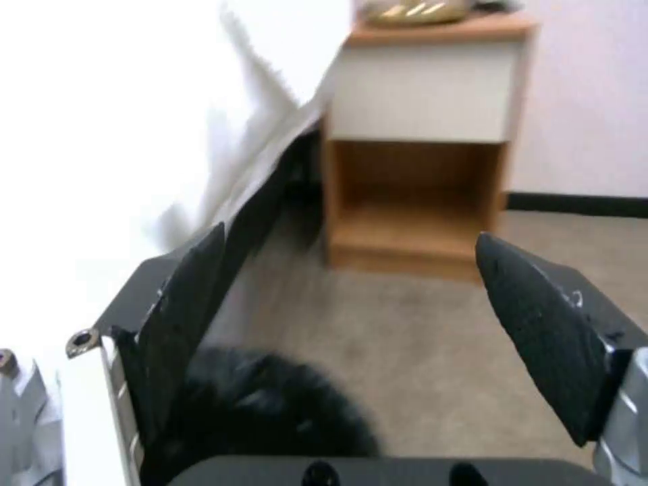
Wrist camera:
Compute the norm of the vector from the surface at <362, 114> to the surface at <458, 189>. Straight line: 455 mm.
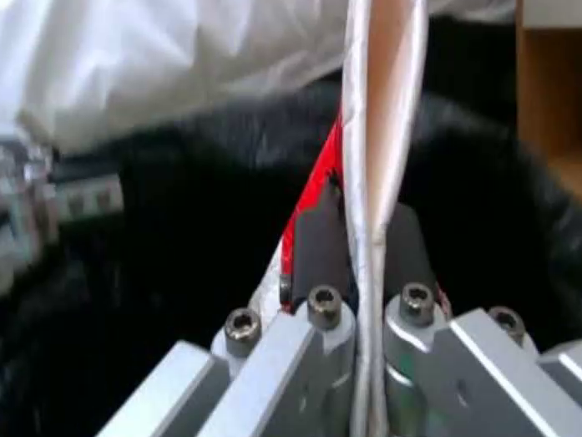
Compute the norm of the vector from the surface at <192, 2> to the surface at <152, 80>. Straight line: 80 mm.
